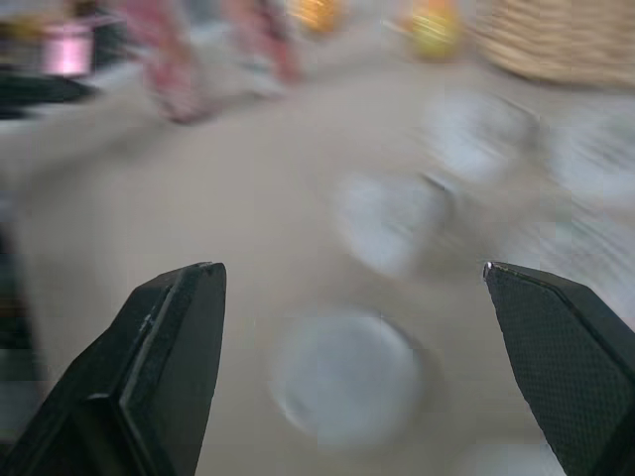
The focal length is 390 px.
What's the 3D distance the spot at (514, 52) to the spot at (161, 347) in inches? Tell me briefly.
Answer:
Looks like 16.0 in.
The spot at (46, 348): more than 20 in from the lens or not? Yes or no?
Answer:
no
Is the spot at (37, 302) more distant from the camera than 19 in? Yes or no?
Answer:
no
